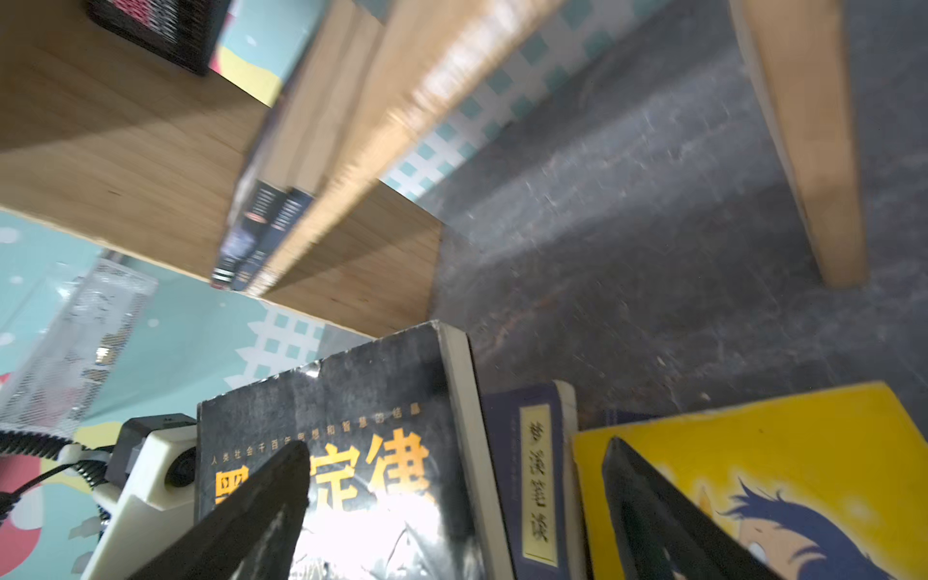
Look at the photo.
Q: From this camera angle, which side of the black wolf-eye book at (382, 407) should you search to find the yellow book at (804, 472): right or left?
A) right
B) left
A: A)
Q: Which direction, left or right as seen in the image, should the yellow book at (804, 472) be nudged to get it closer to the black wolf-eye book at (382, 407)?
A) right
B) left
A: B)
